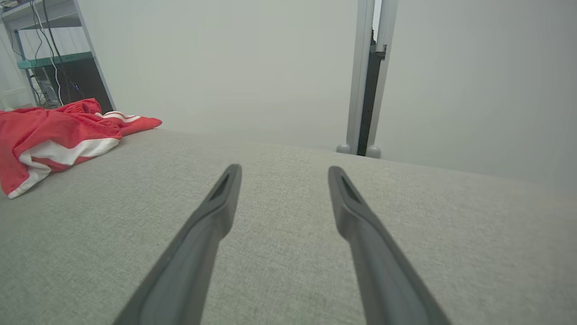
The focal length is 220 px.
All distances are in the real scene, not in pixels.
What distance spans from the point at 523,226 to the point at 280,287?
0.227 meters

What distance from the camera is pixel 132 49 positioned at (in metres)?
0.756

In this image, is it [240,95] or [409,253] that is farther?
[240,95]

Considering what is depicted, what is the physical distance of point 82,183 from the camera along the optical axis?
284mm

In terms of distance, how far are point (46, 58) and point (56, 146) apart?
1.700 meters

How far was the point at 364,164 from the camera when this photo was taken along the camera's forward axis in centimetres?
31.0

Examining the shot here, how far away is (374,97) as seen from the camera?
564 millimetres

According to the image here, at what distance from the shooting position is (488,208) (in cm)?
21.7

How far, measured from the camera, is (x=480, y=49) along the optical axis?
1.419 ft

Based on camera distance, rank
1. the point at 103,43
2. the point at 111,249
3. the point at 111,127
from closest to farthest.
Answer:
the point at 111,249 → the point at 111,127 → the point at 103,43

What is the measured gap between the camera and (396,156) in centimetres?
60.2

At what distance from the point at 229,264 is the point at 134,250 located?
88 millimetres

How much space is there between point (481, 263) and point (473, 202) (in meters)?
0.088

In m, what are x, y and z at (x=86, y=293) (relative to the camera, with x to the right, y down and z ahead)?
(-0.148, 0.097, 0.155)

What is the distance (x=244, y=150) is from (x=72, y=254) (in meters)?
0.235

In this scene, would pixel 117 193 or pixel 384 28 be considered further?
pixel 384 28

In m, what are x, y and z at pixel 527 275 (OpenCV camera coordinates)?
(0.175, 0.083, 0.150)

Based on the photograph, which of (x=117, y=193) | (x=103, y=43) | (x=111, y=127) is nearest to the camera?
(x=117, y=193)

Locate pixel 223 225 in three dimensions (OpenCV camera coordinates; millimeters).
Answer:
(-24, 24, 82)

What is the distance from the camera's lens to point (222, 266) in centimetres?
16.9

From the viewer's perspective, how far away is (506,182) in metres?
0.263

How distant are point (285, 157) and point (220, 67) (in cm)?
47.8

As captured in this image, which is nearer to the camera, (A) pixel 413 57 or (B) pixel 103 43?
(A) pixel 413 57
